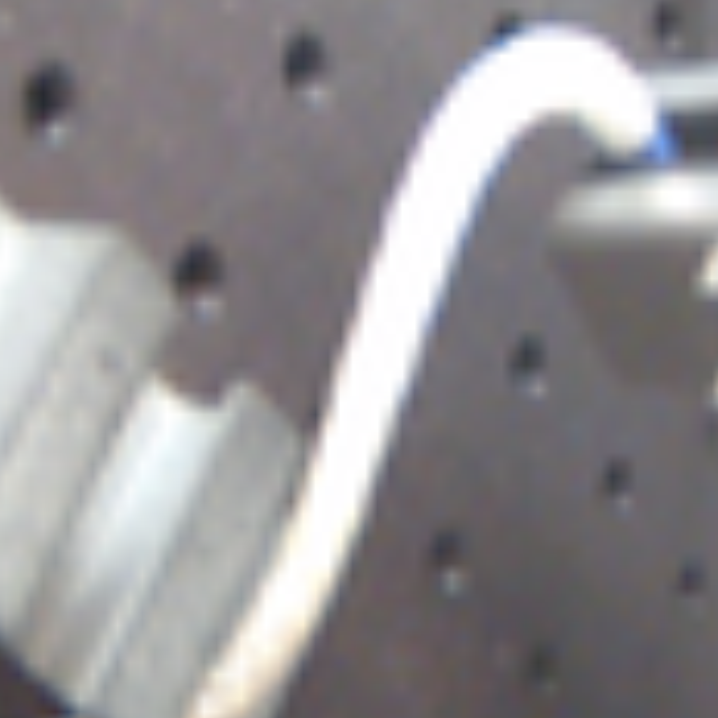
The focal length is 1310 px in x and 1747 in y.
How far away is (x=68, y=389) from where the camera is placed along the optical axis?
112mm

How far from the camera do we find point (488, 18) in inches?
6.90

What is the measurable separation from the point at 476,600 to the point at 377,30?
6.1 cm

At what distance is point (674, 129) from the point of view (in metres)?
0.133

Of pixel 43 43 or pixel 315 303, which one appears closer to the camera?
pixel 43 43

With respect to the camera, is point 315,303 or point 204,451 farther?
point 315,303

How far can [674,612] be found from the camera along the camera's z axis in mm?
207

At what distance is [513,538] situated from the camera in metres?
0.184

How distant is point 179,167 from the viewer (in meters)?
0.148

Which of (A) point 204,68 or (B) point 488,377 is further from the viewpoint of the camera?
(B) point 488,377

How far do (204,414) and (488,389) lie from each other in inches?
2.13

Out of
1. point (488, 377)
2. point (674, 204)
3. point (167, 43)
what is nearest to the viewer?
point (674, 204)

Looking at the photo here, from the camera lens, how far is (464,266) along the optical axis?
0.175 m

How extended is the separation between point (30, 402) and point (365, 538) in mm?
65

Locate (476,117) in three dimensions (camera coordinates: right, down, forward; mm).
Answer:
(11, -17, 122)

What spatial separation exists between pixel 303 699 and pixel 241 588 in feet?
0.139

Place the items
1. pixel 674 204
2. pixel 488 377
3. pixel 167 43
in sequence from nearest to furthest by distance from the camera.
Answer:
pixel 674 204
pixel 167 43
pixel 488 377

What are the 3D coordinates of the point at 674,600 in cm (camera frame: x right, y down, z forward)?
(5.1, 3.0, 20.7)

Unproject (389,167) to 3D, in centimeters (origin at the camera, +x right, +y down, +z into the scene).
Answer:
(0.4, -1.9, 16.7)

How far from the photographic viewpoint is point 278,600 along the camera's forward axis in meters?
0.130

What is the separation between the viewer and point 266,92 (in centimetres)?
15.5

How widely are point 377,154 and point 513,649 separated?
0.058 meters

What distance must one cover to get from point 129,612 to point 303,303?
0.049 metres
